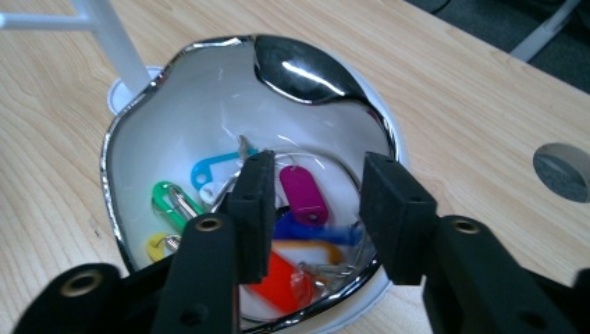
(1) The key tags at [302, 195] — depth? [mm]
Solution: 171 millimetres
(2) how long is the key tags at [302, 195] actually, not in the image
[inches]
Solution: 1.4 inches
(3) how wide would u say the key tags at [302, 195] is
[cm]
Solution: 1.9 centimetres
